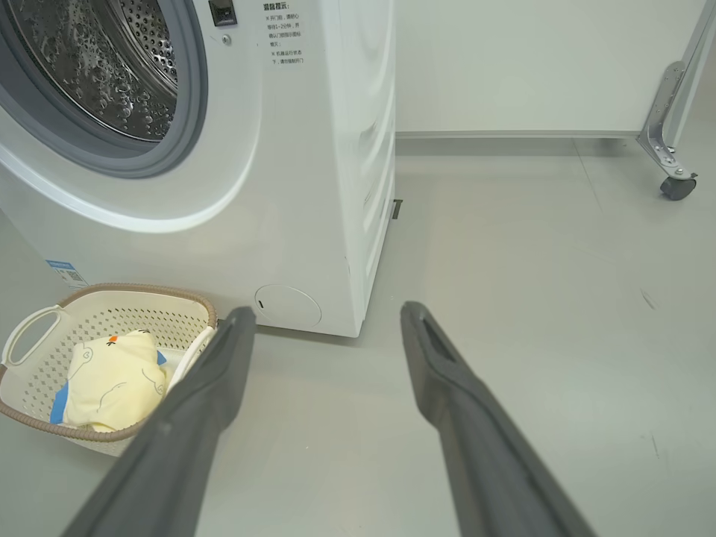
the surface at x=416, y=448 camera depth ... 48 centimetres
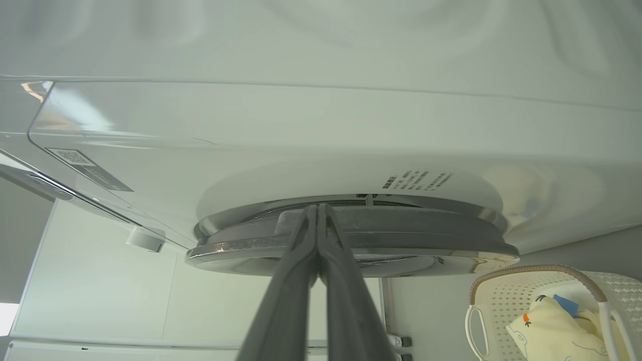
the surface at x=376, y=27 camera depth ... 18 centimetres
